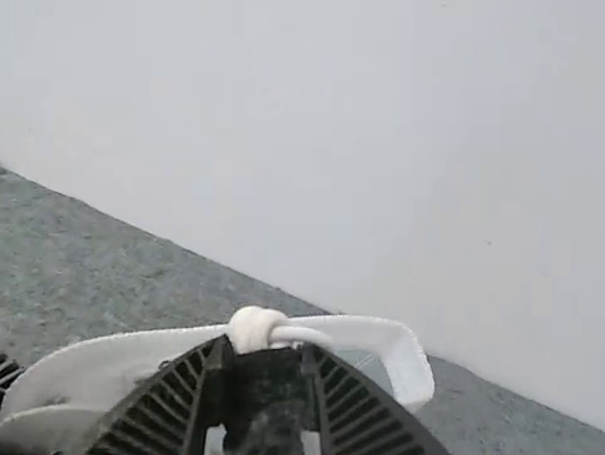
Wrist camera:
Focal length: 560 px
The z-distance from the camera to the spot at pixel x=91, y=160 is 59 cm.
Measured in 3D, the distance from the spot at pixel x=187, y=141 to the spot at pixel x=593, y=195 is 37 cm.
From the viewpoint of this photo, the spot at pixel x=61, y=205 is 59 cm away.
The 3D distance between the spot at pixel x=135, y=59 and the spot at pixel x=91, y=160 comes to 12 cm.
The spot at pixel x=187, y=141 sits 56 cm from the camera.
